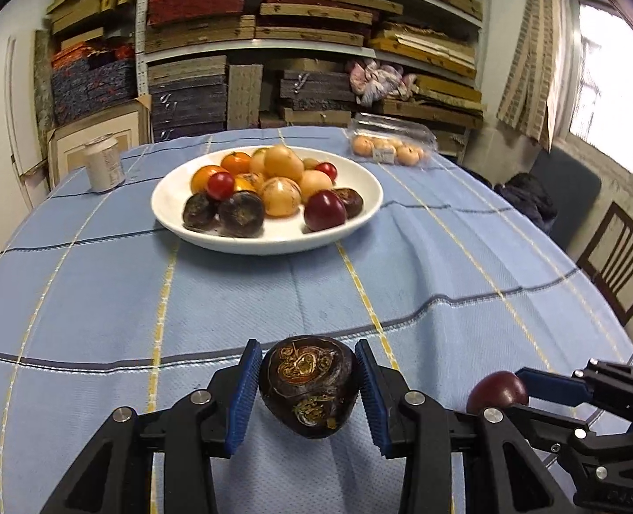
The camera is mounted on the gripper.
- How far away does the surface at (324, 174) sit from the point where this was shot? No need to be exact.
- 305 mm.
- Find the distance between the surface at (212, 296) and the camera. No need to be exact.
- 198 mm.
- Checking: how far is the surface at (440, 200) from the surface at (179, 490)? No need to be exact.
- 427 mm.
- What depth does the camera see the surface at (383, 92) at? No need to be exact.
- 1157 mm.
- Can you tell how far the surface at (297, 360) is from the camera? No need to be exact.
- 105 mm.
